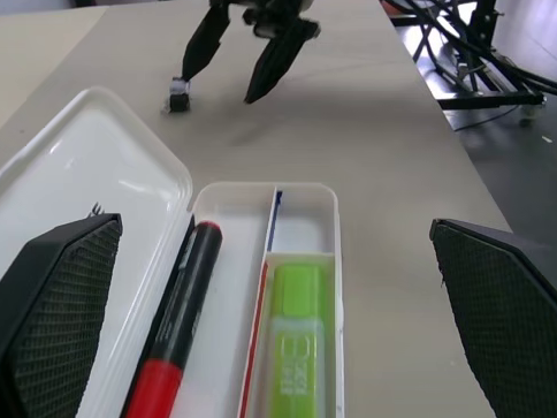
**Question:** Which of the red marker near <167, 351> and the point at <371, 40> is the camera farther from?
**Answer:** The point at <371, 40>, it's more distant.

**Question:** Between the point at <44, 303> and the point at <289, 416>, which is further from where the shot was taken?
**Answer:** The point at <289, 416> is the farther one.

**Question:** Which is nearer to us in this shot, the point at <235, 191> or the green marker near <296, 363>?
**Answer:** The green marker near <296, 363> is closer to the camera.

